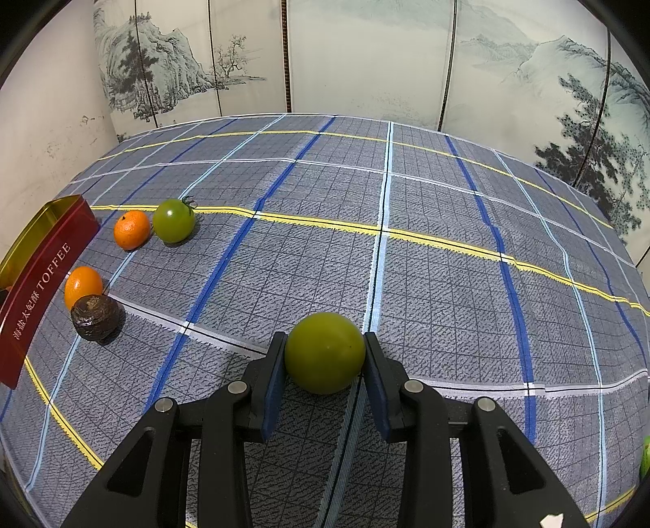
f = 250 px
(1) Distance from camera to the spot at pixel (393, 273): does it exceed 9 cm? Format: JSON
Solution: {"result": true}
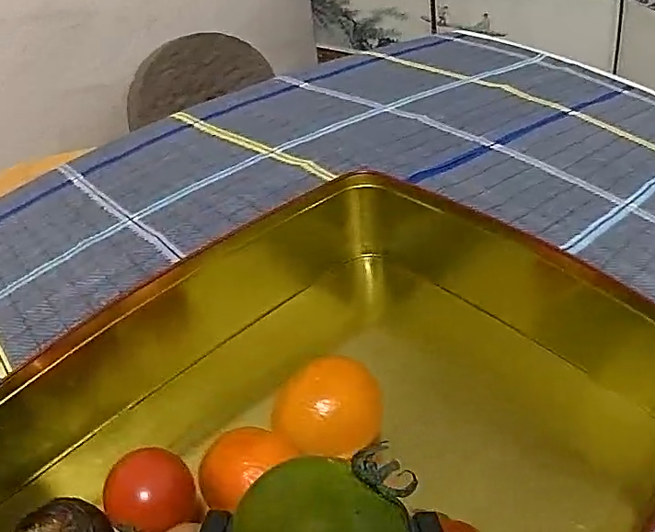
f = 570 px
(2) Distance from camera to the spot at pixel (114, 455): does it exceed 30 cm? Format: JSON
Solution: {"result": false}
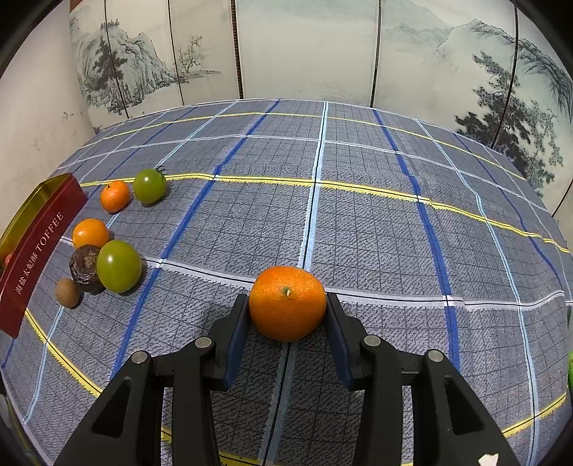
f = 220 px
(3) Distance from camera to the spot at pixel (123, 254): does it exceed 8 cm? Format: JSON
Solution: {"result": true}
